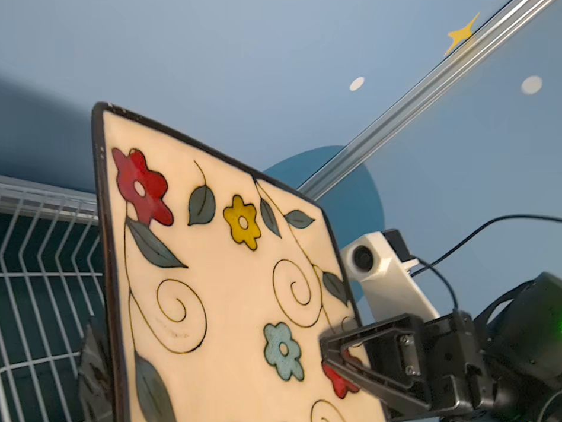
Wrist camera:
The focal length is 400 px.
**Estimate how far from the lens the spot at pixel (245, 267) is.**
243 millimeters from the camera.

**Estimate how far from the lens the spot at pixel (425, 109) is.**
867 millimeters from the camera.

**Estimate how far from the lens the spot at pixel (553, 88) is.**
787 millimeters from the camera.

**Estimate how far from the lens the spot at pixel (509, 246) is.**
773 millimeters from the camera.

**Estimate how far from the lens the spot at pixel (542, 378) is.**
321 millimeters from the camera.

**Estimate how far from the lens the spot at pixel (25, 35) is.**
371 millimeters from the camera.

